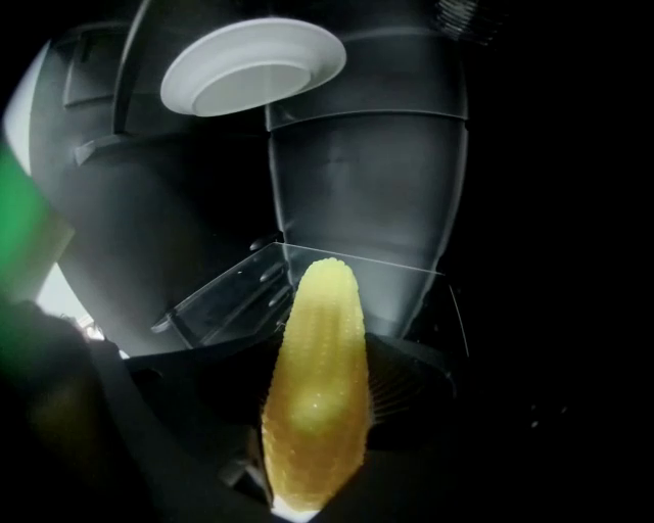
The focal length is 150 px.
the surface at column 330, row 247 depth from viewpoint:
10.8in.
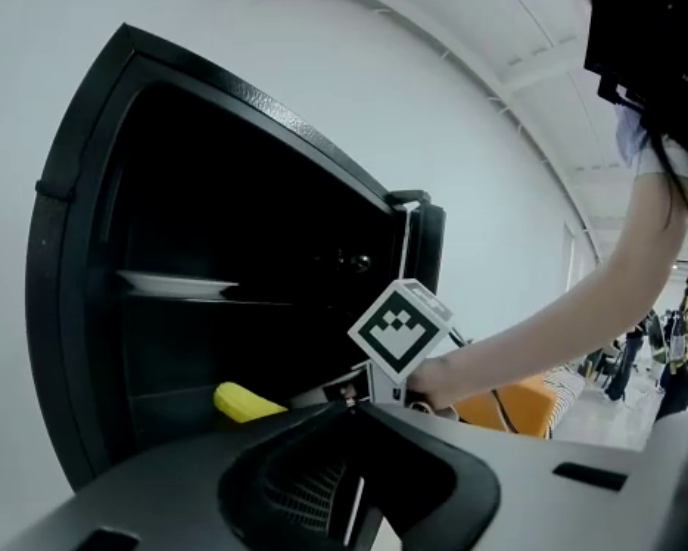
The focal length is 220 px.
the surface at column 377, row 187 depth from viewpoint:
11.1in.
